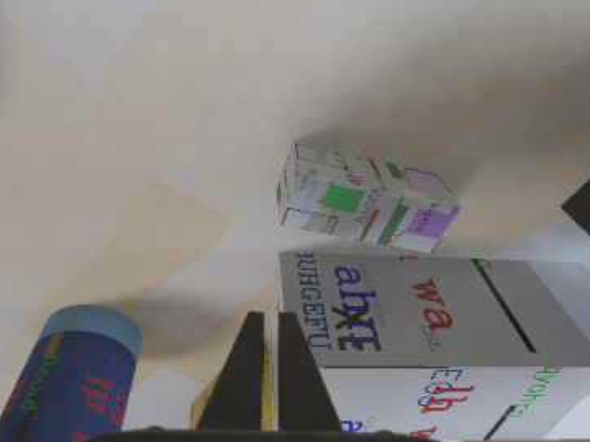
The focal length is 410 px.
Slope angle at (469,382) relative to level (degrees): 0
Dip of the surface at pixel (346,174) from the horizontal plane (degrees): 89
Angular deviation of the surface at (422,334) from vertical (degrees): 0
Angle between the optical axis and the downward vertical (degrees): 39
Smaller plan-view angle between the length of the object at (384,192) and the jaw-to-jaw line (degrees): 15
